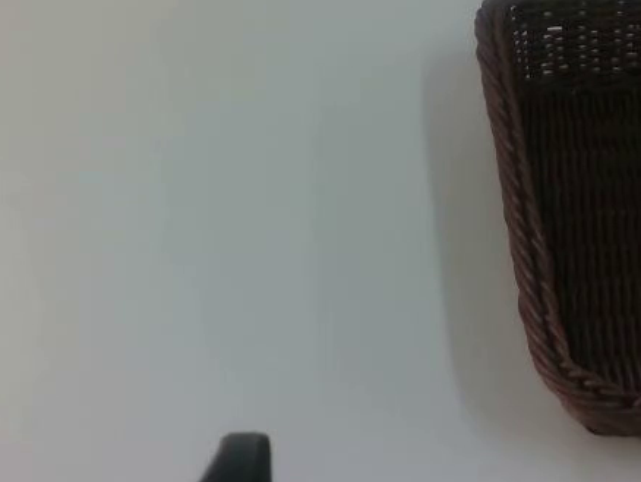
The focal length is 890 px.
Depth reading at point (395, 465) (centimeters)?

Somewhere near 42.3 cm.

Point (550, 164) is it farther from camera than the basket @ (511, 201)? Answer yes or no.

yes

Point (186, 366) is it farther from camera than point (85, 54)? Answer yes or no.

no

Find the distance between point (300, 429) and the basket @ (511, 201). I need it in centimeters.

Looks like 15.1 cm.

